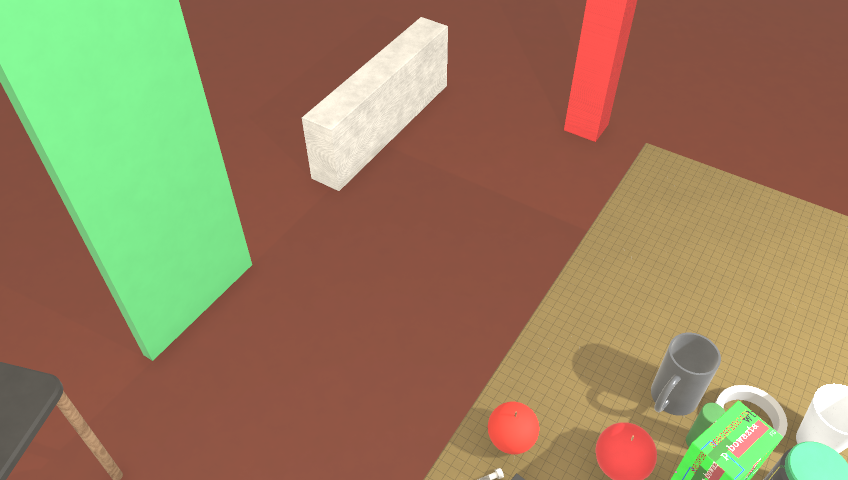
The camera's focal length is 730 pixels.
Query: The cup at (832, 413) — depth? Round it. Tell me briefly.
Result: 1.01 m.
Query: So how far is the cup at (832, 413) from the spot at pixel (168, 299)? Round it. Tell me briefly.
Result: 1.73 m
Query: I want to know how far the mug at (681, 380) is from the camera. Round it. Tell me briefly.
Result: Close to 1.00 m.
